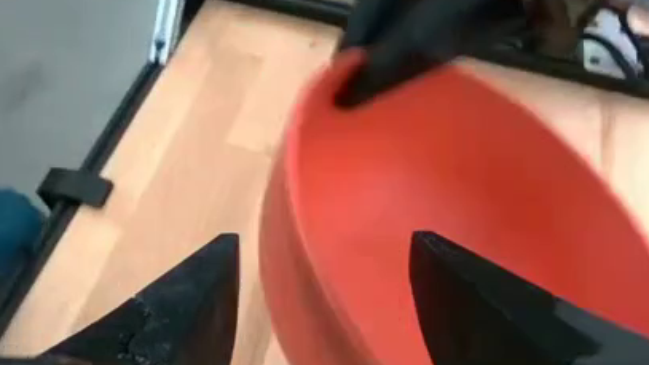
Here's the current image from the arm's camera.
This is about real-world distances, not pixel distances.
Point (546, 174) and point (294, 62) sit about 33.6 cm from each other.
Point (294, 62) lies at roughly 50.6 cm from the camera.
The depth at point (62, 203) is 40.8 cm.
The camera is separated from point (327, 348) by 12.0 cm.
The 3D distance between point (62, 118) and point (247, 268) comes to 125.5 cm.
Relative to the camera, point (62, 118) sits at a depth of 140.8 cm.
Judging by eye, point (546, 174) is 21.4 cm from the camera.
